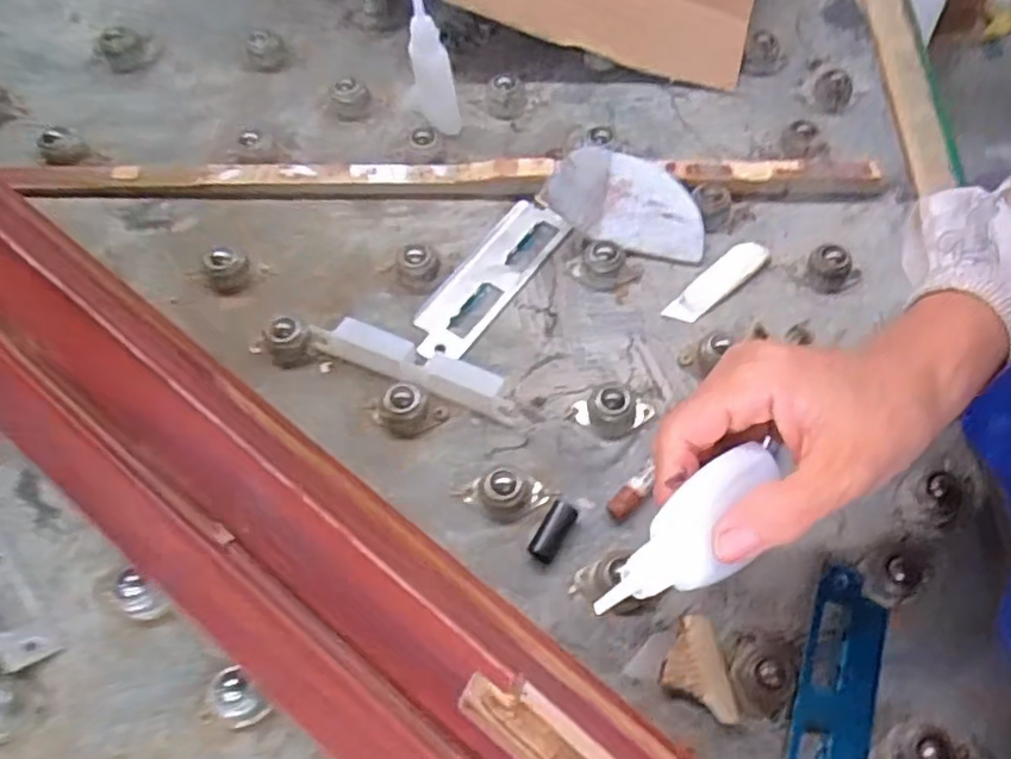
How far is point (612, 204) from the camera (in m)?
0.429
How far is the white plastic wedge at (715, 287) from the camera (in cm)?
44.9
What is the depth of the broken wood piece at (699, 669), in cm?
35.0
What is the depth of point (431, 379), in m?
0.403
